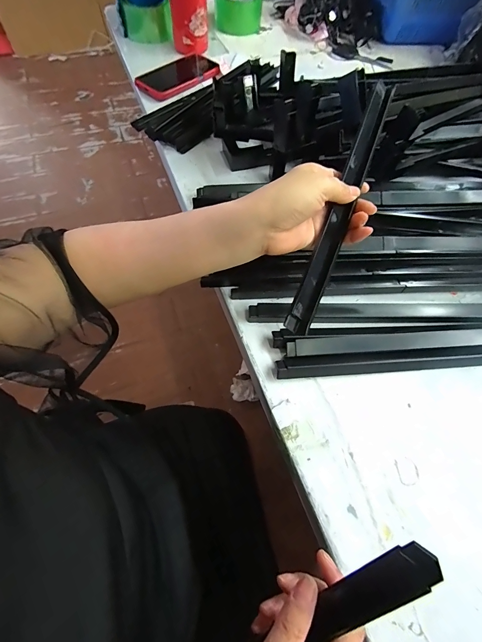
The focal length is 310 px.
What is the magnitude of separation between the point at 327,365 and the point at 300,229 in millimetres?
142

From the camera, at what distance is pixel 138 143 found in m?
1.661

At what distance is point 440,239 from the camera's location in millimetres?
398

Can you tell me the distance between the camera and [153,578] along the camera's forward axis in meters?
0.309

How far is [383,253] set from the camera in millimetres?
388

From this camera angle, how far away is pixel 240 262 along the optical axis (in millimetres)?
300

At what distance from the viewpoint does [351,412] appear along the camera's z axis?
1.050ft

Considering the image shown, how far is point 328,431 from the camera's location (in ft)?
1.013

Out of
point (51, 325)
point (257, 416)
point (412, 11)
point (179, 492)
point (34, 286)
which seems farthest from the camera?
point (257, 416)

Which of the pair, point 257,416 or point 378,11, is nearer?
point 378,11

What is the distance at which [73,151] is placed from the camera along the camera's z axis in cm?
159.5

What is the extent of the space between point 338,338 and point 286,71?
0.422 m

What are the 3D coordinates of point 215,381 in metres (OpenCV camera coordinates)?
(-0.089, 0.210, 1.077)

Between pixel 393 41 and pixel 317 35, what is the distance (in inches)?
6.71

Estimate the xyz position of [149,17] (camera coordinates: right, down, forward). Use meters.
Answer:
(-0.187, -0.622, 0.639)

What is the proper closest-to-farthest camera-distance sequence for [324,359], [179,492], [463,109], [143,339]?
[324,359] < [179,492] < [463,109] < [143,339]

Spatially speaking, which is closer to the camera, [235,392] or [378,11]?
[378,11]

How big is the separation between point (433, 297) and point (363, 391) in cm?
16.1

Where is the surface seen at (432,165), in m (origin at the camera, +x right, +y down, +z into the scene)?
(0.292, -0.237, 0.476)

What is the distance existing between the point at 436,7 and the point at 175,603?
1090 mm

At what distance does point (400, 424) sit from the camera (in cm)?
31.6

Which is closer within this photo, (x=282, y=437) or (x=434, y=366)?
(x=282, y=437)

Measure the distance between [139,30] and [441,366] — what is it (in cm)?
86.2
